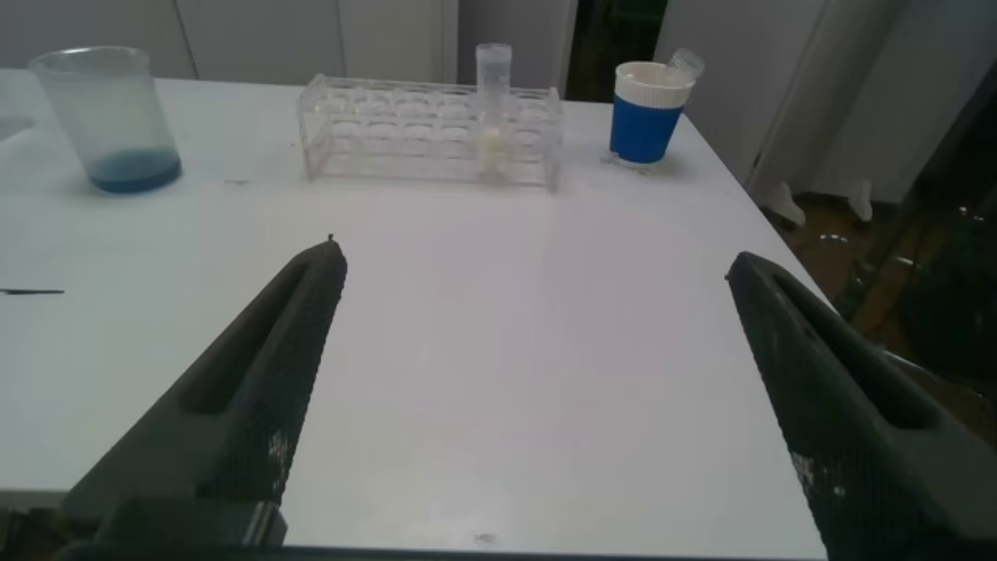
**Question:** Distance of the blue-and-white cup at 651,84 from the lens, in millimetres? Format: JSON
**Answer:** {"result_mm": 521}

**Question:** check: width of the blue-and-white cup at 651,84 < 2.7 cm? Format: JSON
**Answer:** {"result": false}

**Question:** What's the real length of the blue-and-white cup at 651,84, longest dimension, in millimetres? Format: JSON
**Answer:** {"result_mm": 102}

